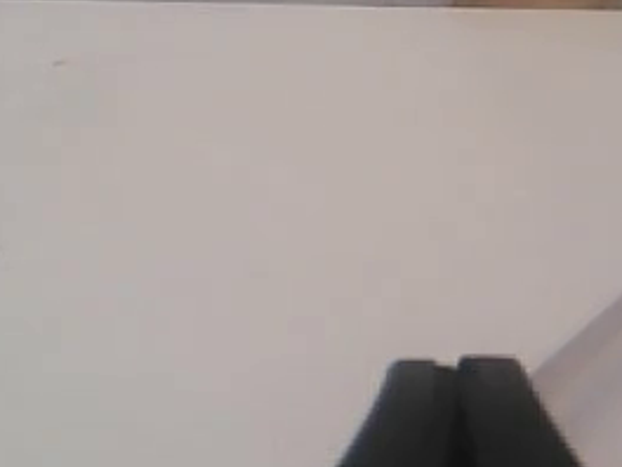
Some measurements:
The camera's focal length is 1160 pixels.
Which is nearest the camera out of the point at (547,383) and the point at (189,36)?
the point at (547,383)
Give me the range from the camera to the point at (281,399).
about 16.8 inches
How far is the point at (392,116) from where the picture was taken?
about 23.7 inches
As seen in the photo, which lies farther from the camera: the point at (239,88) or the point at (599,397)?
the point at (239,88)
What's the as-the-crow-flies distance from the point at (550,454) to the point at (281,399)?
about 13.2 inches
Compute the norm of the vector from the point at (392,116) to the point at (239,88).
about 3.6 inches
